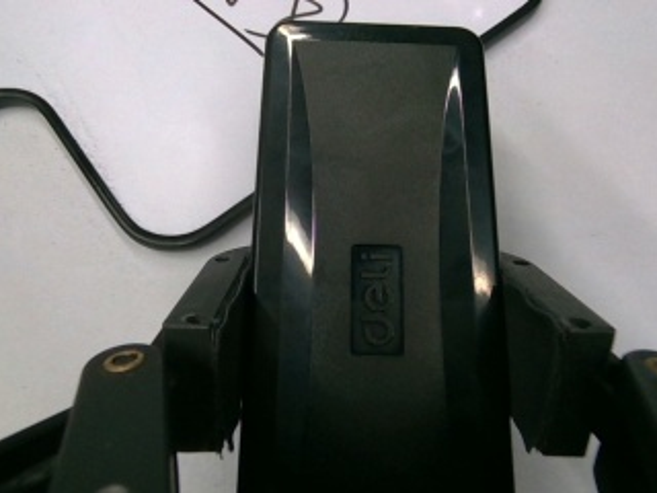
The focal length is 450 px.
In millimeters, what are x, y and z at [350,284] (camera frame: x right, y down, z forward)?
(4, 6, 75)

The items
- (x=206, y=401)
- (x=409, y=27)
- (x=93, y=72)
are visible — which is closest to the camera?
(x=206, y=401)

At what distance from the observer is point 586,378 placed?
0.062 metres

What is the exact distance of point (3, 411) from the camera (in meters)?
0.112

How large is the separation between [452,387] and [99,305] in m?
0.096

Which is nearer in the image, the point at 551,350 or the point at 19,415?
the point at 551,350

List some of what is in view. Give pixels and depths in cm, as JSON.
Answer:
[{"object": "black eraser block", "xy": [374, 237], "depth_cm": 7.7}]

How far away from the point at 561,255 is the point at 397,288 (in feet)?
0.239

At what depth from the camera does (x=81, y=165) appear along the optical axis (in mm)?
131

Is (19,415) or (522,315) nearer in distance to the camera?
(522,315)

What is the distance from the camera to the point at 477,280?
76 millimetres

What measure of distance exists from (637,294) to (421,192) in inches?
3.25

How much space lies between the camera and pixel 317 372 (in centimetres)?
7.2

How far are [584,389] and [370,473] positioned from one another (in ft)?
0.109

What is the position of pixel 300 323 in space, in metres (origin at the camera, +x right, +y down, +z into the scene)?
(-0.005, 0.013, 0.074)

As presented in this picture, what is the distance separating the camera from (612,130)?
0.137 metres

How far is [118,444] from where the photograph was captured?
0.155 feet

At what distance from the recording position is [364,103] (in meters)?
0.083
